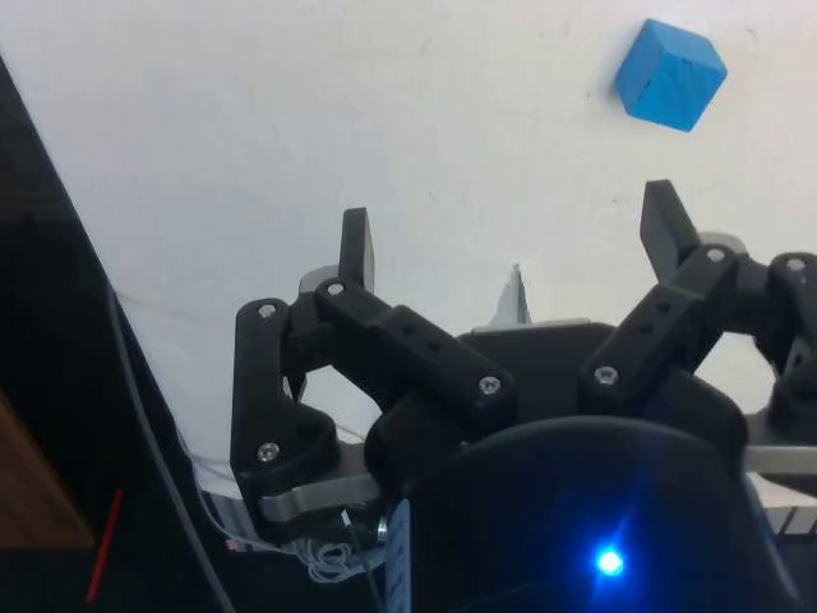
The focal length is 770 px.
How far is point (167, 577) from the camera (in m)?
1.103
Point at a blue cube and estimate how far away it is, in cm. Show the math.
Pixel: (669, 75)
Edges: (647, 122), (692, 31)
Size in pixels = √((692 - 647)² + (122 - 31)²) = 102 px
Real size ≈ 6.9 cm
Depth = focal length × real size / size in pixels = 770 × 6.9 / 102 = 52.1 cm
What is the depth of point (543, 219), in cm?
66.5
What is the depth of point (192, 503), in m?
1.161
